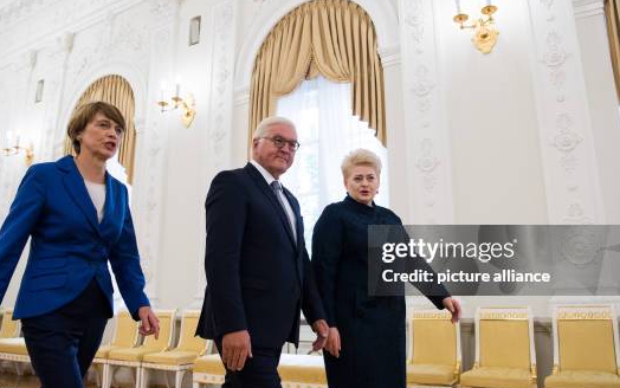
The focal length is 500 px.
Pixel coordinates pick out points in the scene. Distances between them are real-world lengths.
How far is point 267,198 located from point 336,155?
314 centimetres

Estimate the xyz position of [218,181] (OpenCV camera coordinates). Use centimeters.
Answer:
(-31, -4, 171)

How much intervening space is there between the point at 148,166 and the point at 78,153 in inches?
175

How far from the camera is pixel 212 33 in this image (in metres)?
5.92

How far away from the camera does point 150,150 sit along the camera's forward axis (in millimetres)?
6093

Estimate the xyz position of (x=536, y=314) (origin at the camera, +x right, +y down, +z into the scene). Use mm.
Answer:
(1625, 861, 3663)

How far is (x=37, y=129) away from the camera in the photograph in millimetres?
7690

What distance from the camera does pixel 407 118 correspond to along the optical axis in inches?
171

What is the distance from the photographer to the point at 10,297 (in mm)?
7349

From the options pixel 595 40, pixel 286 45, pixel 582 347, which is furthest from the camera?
pixel 286 45

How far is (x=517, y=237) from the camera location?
384 cm

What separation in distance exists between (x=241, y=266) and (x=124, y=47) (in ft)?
20.1

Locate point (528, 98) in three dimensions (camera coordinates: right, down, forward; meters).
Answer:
(1.69, -0.74, 3.92)

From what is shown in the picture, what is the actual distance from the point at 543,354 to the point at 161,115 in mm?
4784

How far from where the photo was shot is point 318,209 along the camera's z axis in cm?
487

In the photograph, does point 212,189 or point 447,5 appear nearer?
point 212,189

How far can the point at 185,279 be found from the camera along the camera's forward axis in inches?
216

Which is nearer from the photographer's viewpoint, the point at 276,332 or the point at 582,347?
the point at 276,332

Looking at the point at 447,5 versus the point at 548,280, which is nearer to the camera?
the point at 548,280

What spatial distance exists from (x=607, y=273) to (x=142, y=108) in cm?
538

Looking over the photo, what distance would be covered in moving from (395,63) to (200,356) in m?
3.05

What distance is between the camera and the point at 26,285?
1.50 meters

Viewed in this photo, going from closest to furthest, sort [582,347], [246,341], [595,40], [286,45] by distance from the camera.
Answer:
[246,341]
[582,347]
[595,40]
[286,45]
